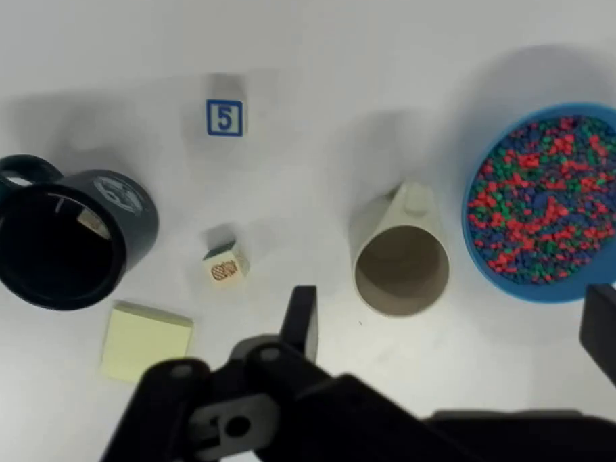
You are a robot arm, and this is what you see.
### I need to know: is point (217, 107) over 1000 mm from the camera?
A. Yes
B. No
B. No

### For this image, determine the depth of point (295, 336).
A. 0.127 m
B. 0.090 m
A. 0.127 m

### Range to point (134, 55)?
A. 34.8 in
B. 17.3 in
B. 17.3 in

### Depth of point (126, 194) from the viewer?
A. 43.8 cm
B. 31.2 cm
A. 43.8 cm

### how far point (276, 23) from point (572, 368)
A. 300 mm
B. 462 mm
B. 462 mm

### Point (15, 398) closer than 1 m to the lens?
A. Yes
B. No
A. Yes

